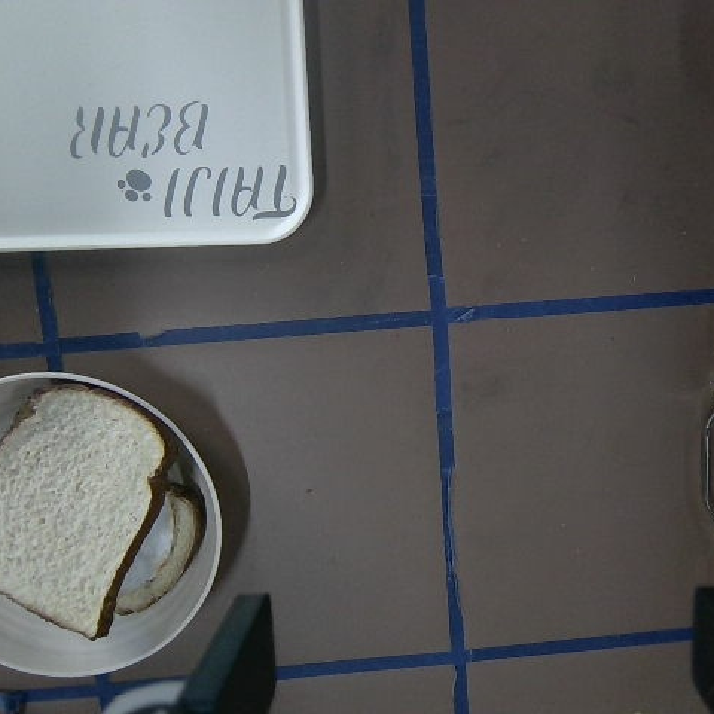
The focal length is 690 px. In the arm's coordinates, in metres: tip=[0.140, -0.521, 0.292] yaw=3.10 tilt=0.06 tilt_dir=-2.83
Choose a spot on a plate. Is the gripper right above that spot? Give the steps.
Plate: pixel (5, 632)
Spot straight below the gripper: (422, 405)
Offset right in the picture ≈ -0.275 m
Offset up in the picture ≈ -0.140 m
Picture right, in the arm's axes = (cos(yaw), sin(yaw)) = (cos(3.10), sin(3.10)) = (-0.999, 0.042)
Picture up, in the arm's axes = (-sin(yaw), cos(yaw)) = (-0.042, -0.999)
Move = offset right * picture right + offset up * picture up = -0.275 * (-0.999, 0.042) + (-0.140) * (-0.042, -0.999) = (0.281, 0.128) m
New position = tip + move = (0.140, -0.521) + (0.281, 0.128) = (0.421, -0.393) m
Length of the move = sqrt(0.281^2 + 0.128^2) = 0.309 m
Lined up (within 0.02 m)? 0.309 >= 0.02, so no
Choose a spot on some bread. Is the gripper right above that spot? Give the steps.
Bread: pixel (64, 505)
Spot straight below the gripper: (422, 405)
Offset right in the picture ≈ -0.215 m
Offset up in the picture ≈ -0.046 m
Picture right, in the arm's axes = (cos(yaw), sin(yaw)) = (cos(3.10), sin(3.10)) = (-0.999, 0.042)
Picture up, in the arm's axes = (-sin(yaw), cos(yaw)) = (-0.042, -0.999)
Move = offset right * picture right + offset up * picture up = -0.215 * (-0.999, 0.042) + (-0.046) * (-0.042, -0.999) = (0.217, 0.037) m
New position = tip + move = (0.140, -0.521) + (0.217, 0.037) = (0.357, -0.484) m
Length of the move = sqrt(0.217^2 + 0.037^2) = 0.220 m
Lined up (within 0.02 m)? 0.220 >= 0.02, so no
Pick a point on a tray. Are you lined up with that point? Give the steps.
Tray: pixel (115, 125)
Spot straight below the gripper: (422, 405)
Offset right in the picture ≈ -0.180 m
Offset up in the picture ≈ 0.179 m
Picture right, in the arm's axes = (cos(yaw), sin(yaw)) = (cos(3.10), sin(3.10)) = (-0.999, 0.042)
Picture up, in the arm's axes = (-sin(yaw), cos(yaw)) = (-0.042, -0.999)
Move = offset right * picture right + offset up * picture up = -0.180 * (-0.999, 0.042) + 0.179 * (-0.042, -0.999) = (0.172, -0.186) m
New position = tip + move = (0.140, -0.521) + (0.172, -0.186) = (0.312, -0.707) m
Length of the move = sqrt(0.172^2 + (-0.186)^2) = 0.253 m
Lined up (within 0.02 m)? 0.253 >= 0.02, so no
